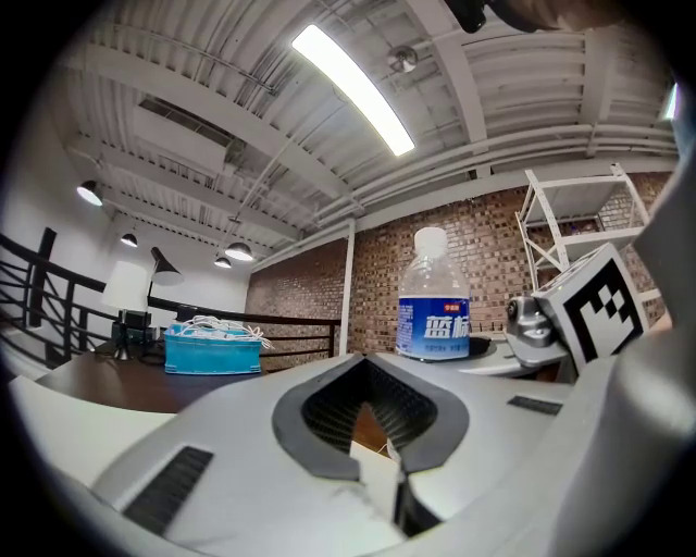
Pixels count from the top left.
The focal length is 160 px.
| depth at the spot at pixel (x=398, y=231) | 2.03 metres |
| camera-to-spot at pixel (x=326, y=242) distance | 2.89 metres |
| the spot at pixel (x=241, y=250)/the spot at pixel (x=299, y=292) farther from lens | the spot at pixel (x=299, y=292) |
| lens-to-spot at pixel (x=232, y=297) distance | 4.18 metres |
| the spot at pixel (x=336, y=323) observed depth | 2.05 metres |
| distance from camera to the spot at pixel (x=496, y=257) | 1.27 metres |
